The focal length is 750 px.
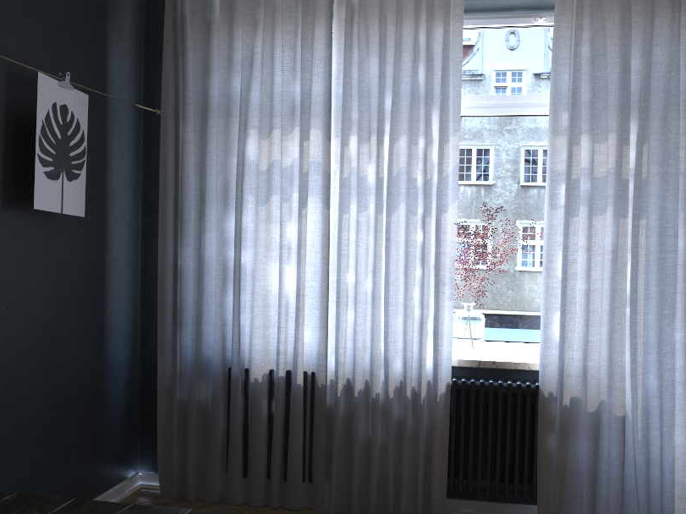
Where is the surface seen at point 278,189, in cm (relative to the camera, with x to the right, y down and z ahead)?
(-34, -36, 402)

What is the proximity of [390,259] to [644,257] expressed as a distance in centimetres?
122

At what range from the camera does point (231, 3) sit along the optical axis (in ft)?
13.2

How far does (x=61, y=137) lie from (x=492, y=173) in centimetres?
223

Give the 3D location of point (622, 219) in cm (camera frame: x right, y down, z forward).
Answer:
(134, -18, 361)

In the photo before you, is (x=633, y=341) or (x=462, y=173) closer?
(x=633, y=341)

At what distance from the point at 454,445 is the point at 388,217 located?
4.00 feet

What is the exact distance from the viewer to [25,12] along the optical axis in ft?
10.6

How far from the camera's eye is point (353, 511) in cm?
384

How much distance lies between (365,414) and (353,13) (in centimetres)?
207

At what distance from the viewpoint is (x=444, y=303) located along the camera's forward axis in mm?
3782

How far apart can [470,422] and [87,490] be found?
1.98m

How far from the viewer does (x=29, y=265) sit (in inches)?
128

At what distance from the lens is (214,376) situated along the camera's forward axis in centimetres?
402

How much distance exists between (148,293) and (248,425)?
963mm

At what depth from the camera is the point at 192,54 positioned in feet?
13.3

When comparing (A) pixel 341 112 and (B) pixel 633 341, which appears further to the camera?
(A) pixel 341 112

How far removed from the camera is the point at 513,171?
413cm

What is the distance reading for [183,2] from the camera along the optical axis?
4.12 metres

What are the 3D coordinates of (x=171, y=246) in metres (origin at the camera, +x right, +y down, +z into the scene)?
(-0.94, -0.06, 4.09)

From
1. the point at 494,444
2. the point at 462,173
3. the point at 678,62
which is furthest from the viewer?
the point at 462,173

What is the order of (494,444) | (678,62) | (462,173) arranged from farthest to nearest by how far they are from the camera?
(462,173)
(494,444)
(678,62)
